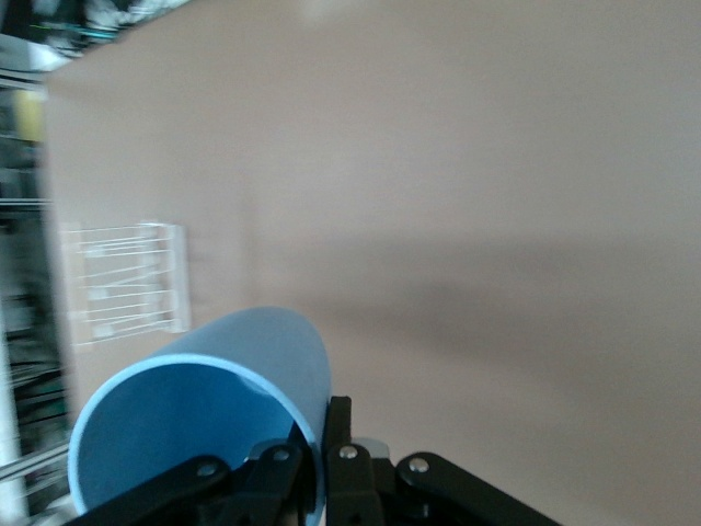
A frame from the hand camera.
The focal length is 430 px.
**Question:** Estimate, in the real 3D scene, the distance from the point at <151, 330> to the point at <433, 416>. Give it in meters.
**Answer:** 0.713

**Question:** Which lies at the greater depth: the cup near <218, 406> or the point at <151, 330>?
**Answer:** point at <151, 330>

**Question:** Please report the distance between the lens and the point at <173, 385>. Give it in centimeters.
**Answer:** 17.4

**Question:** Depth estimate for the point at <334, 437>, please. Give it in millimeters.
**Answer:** 129

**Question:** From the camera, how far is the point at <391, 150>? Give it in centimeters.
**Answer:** 54.5

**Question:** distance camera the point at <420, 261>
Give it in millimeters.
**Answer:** 539

